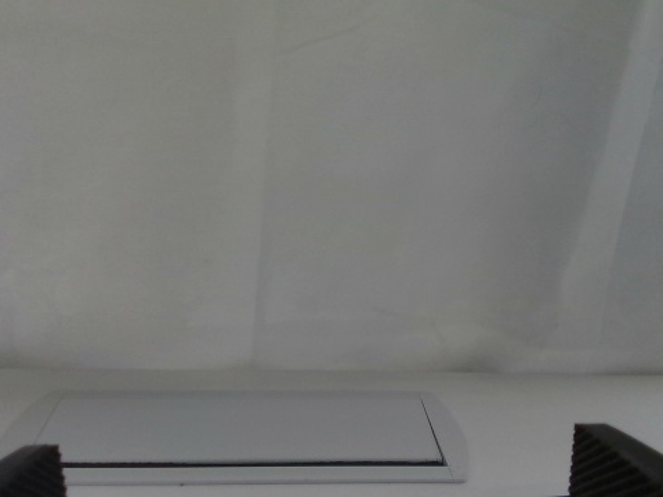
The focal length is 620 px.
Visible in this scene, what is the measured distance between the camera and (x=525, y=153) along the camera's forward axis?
521 mm

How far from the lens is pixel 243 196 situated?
0.517 meters

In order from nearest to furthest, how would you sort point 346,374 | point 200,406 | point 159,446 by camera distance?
1. point 159,446
2. point 200,406
3. point 346,374

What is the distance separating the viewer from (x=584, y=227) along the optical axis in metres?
0.552

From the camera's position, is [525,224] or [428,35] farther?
[525,224]

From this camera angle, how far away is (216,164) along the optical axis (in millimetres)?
505

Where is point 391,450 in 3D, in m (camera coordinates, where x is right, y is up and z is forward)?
(0.044, -0.148, 0.456)

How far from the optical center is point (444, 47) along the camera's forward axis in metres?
0.481

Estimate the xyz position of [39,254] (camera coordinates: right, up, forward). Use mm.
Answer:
(-247, -5, 535)

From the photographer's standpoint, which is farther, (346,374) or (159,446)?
(346,374)

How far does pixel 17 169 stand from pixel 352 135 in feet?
0.879

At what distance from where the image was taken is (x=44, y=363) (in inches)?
22.67

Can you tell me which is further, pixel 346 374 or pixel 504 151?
pixel 346 374

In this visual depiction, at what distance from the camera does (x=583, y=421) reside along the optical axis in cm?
51.0

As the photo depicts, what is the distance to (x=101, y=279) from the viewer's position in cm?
54.6

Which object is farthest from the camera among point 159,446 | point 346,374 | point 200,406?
point 346,374

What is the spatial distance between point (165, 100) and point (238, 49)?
2.72 inches

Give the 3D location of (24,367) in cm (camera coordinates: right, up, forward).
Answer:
(-28.0, -10.9, 57.7)

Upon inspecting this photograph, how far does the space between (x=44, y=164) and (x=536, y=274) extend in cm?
42.9

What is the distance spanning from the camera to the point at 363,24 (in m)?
0.468

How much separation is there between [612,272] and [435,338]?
6.79 inches

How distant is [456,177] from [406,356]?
180 mm

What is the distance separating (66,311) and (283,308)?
0.190 meters
